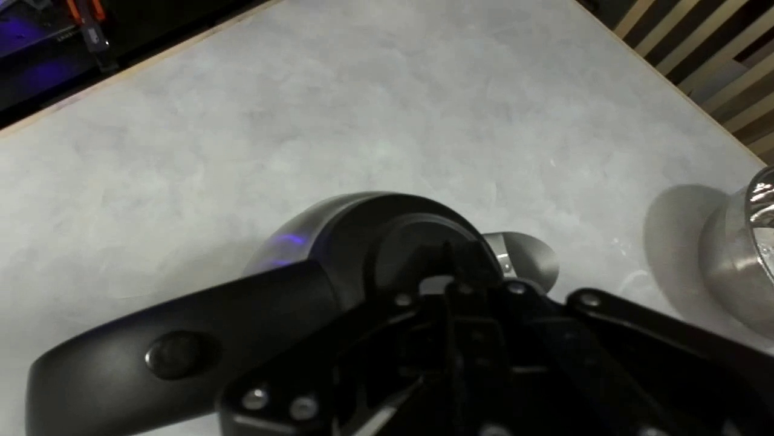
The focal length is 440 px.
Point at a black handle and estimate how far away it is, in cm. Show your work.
Pixel: (199, 339)
Edges: (27, 408), (339, 308)
Span in the image = sqrt((339 - 27)^2 + (408 - 308)^2) = 328 px
Physical span ≈ 11.1 cm
Distance = focal length * physical span / span in the image = 440 * 11.1 / 328 = 14.9 cm
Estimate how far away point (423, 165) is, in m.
0.463
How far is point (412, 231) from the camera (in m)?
0.171
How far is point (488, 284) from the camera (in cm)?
13.5
